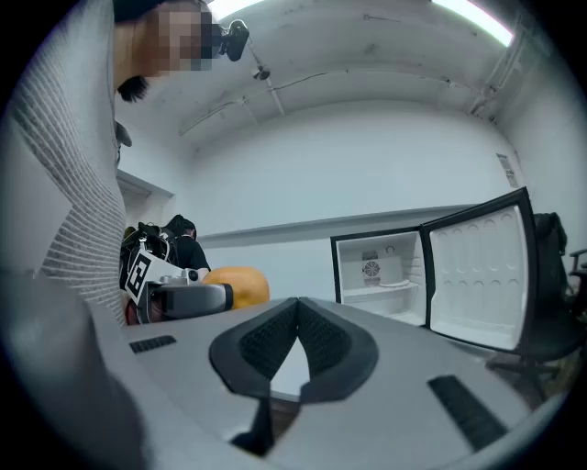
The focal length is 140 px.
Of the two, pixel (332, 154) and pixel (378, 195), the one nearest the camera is pixel (378, 195).
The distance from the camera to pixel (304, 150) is 5 feet.
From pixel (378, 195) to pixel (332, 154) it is 2 feet.
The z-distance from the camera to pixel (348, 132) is 4 feet.
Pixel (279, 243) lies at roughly 5 feet from the camera.
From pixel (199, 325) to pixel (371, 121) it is 7 feet.
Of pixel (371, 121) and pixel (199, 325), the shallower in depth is pixel (199, 325).
